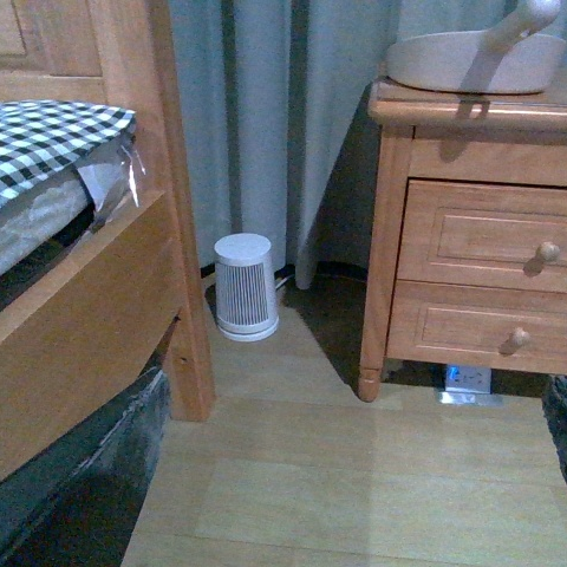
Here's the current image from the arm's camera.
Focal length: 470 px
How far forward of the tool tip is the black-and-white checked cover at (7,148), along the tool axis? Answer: Close to 275 mm.
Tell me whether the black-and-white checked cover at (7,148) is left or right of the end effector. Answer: Left, I think.
